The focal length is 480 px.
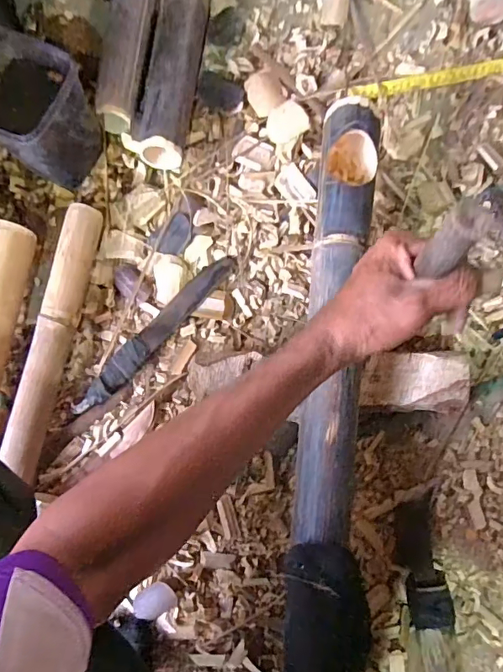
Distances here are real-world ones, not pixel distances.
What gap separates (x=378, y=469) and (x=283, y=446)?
4.96 inches

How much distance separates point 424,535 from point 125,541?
1.430 ft

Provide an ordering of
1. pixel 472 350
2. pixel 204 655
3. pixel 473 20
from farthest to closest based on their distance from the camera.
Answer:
pixel 473 20
pixel 472 350
pixel 204 655

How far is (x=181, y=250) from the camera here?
66.6cm

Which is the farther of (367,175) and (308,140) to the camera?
(308,140)

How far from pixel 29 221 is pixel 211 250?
25.5cm

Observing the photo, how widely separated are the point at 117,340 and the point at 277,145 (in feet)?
1.099

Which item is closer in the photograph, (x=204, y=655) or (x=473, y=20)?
(x=204, y=655)

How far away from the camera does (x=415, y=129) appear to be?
699 mm

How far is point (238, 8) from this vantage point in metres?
0.736

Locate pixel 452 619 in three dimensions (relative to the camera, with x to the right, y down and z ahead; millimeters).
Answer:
(239, 340, 517)

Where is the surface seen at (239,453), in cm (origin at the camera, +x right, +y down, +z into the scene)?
(-1.0, 8.8, 33.3)

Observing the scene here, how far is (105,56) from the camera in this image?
681 millimetres

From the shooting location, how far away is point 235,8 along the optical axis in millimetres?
736

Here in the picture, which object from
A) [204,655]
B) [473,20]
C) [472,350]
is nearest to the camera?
[204,655]

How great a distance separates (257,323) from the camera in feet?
2.120

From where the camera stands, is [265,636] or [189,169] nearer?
[265,636]

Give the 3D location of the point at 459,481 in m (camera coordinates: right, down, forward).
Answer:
(0.264, 0.191, 0.588)

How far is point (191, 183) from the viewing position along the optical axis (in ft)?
2.250

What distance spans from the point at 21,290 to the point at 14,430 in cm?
18.2

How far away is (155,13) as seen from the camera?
718mm

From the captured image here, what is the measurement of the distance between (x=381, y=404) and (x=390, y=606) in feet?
0.824

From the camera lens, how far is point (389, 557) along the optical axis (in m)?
0.559
